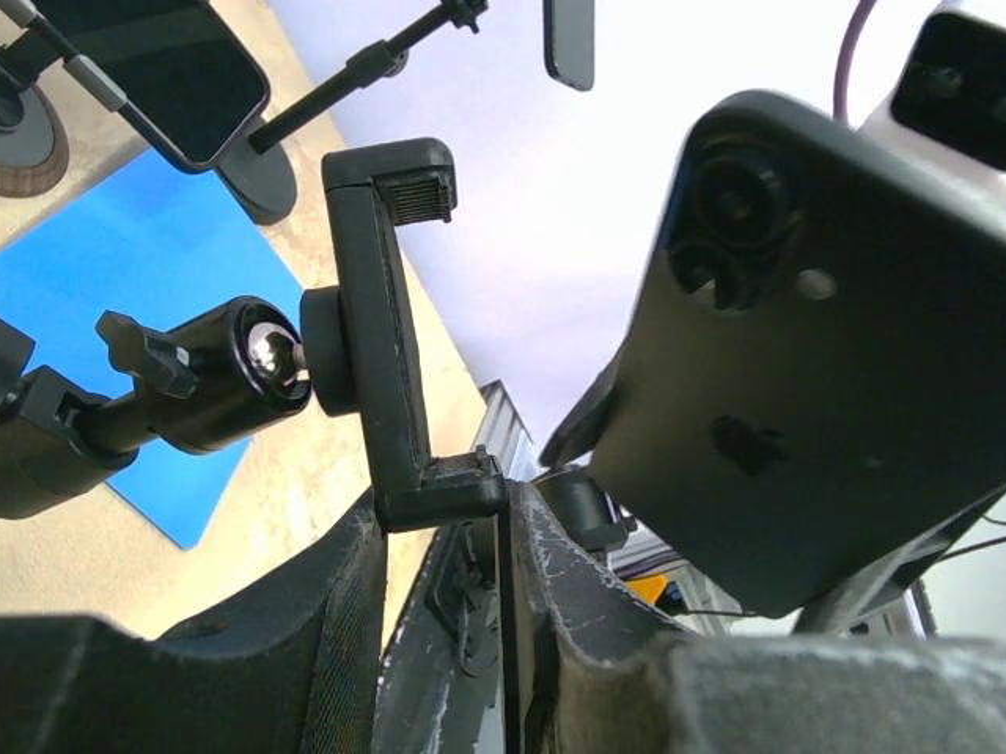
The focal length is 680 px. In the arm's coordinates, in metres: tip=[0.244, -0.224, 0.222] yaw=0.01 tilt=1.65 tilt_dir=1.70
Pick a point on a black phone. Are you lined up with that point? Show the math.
Black phone: at (887, 344)
Spot straight below the gripper: (457, 497)
Gap right in the image ≈ -0.007 m (measured parallel to the ground, though from here the point appears right of the landing spot)
Gap up in the image ≈ -0.013 m (measured parallel to the ground, though from here the point appears above the landing spot)
Image right, in the arm's axes = (cos(yaw), sin(yaw)) = (cos(0.01), sin(0.01)) = (1.000, 0.010)
Image up, in the arm's axes = (-sin(yaw), cos(yaw)) = (-0.010, 1.000)
Move = gap right * image right + gap up * image up = -0.007 * (1.000, 0.010) + (-0.013) * (-0.010, 1.000) = (-0.007, -0.013) m
Target = tip + move = (0.244, -0.224) + (-0.007, -0.013) = (0.237, -0.237) m
Distance to move = sqrt((-0.007)^2 + (-0.013)^2) = 0.015 m
Lined up (within 0.02 m)? 0.015 < 0.02, so yes
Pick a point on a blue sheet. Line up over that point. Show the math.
Blue sheet: at (151, 250)
Spot straight below the gripper: (457, 497)
Gap right in the image ≈ -0.034 m
Gap up in the image ≈ 0.252 m
Image right, in the arm's axes = (cos(yaw), sin(yaw)) = (cos(0.01), sin(0.01)) = (1.000, 0.010)
Image up, in the arm's axes = (-sin(yaw), cos(yaw)) = (-0.010, 1.000)
Move = gap right * image right + gap up * image up = -0.034 * (1.000, 0.010) + 0.252 * (-0.010, 1.000) = (-0.037, 0.252) m
Target = tip + move = (0.244, -0.224) + (-0.037, 0.252) = (0.207, 0.028) m
Distance to move = sqrt((-0.037)^2 + 0.252^2) = 0.255 m
Lined up to begin with (within 0.02 m)? 0.255 >= 0.02, so no
